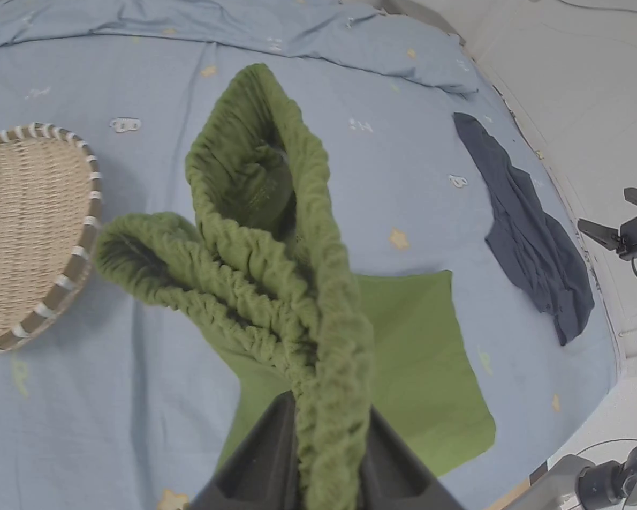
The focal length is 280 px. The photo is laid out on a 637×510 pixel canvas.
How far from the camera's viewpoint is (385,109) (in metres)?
0.550

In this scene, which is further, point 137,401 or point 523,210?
point 523,210

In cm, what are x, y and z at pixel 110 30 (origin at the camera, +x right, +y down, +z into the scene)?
(-45.3, -48.3, 40.3)

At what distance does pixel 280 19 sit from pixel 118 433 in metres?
0.774

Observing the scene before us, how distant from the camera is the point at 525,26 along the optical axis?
0.722 metres

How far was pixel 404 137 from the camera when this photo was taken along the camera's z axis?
1.727 ft

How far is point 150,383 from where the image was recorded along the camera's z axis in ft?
0.782

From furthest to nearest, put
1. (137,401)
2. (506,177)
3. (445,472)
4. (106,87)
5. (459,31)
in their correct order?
(459,31)
(506,177)
(106,87)
(445,472)
(137,401)

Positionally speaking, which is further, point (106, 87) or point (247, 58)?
point (247, 58)

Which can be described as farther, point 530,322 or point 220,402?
point 530,322

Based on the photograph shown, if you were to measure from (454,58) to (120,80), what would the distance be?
0.891m

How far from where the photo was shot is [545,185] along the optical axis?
0.695m

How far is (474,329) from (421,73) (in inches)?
25.95

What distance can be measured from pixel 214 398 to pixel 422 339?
0.849 feet

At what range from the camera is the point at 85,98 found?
33.7 centimetres

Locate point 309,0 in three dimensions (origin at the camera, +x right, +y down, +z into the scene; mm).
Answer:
(-27, -688, 584)

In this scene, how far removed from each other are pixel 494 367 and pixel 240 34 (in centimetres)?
79.9

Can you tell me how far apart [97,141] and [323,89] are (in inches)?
16.44

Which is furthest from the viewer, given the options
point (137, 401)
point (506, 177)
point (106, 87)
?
point (506, 177)

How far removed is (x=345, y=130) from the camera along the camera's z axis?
1.561 feet

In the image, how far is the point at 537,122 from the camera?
78.6 cm

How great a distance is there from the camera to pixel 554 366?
41.7 centimetres

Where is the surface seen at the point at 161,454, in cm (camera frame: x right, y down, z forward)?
(-15.3, 19.5, 21.5)
